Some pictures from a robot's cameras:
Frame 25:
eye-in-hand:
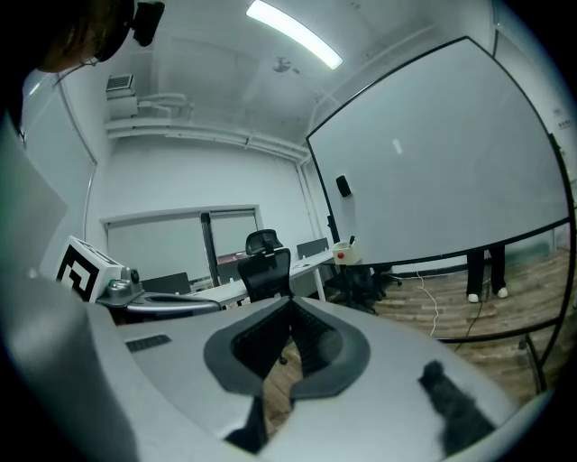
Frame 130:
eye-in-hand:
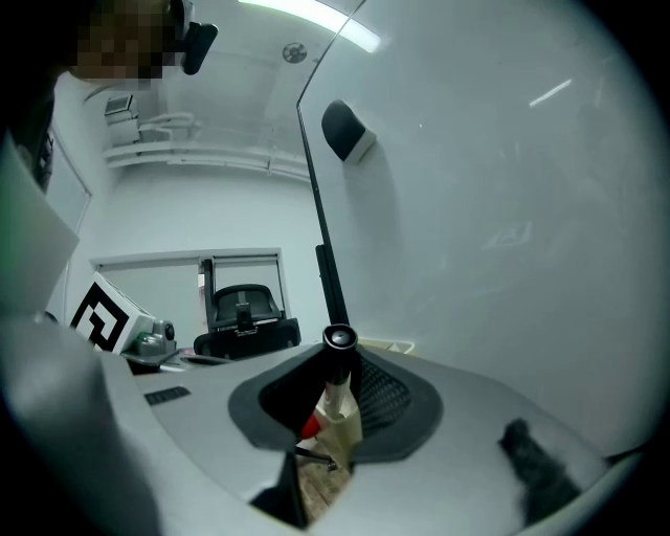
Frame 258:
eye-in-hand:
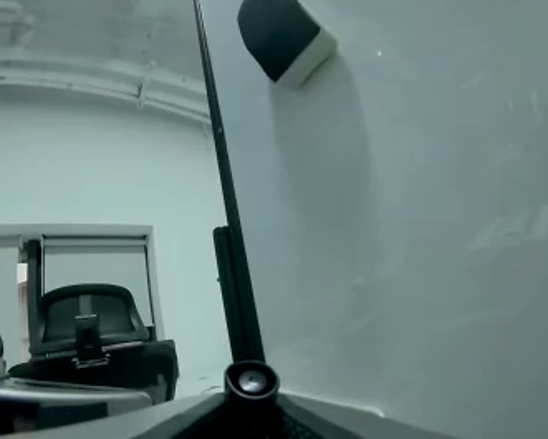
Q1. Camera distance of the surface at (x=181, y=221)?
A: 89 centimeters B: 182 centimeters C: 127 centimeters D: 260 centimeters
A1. B

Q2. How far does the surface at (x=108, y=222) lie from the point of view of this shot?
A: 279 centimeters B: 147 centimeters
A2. B

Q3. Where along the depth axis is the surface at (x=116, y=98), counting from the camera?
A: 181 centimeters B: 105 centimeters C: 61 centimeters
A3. A

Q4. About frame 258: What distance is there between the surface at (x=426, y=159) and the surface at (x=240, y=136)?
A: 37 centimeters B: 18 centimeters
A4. B

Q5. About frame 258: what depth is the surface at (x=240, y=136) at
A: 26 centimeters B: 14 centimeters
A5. A

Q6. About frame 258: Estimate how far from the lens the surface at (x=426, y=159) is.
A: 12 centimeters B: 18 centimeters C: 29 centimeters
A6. A

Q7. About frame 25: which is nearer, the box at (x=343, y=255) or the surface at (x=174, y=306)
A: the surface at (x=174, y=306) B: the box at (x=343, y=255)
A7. A

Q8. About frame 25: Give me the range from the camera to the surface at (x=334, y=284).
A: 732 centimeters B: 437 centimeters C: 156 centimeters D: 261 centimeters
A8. C

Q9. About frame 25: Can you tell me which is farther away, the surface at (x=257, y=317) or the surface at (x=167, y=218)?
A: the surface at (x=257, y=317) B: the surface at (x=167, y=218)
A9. B

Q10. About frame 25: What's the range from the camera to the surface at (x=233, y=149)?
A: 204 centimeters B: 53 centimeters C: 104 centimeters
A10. A

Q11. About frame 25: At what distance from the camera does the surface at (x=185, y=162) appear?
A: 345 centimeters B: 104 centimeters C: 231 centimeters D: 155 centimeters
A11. D

